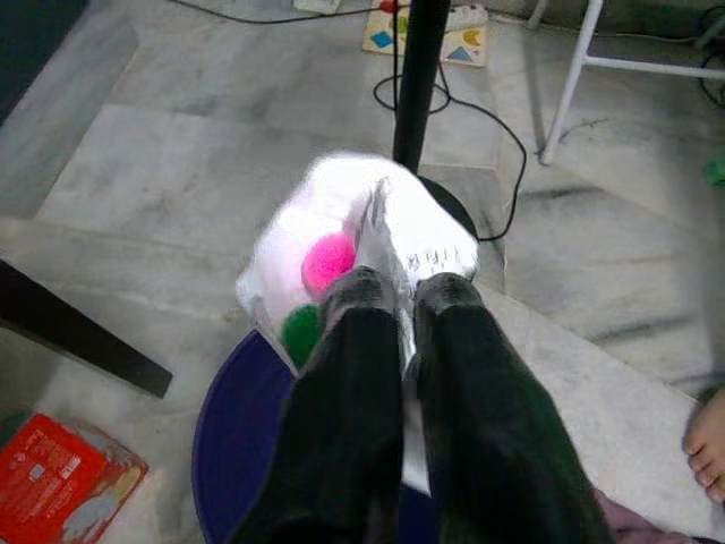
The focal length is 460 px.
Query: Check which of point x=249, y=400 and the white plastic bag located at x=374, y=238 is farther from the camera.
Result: Point x=249, y=400, it's more distant.
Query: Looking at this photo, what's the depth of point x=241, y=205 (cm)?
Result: Somewhere near 80.6 centimeters.
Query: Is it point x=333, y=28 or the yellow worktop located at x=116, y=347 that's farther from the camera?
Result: I can't see the yellow worktop here.
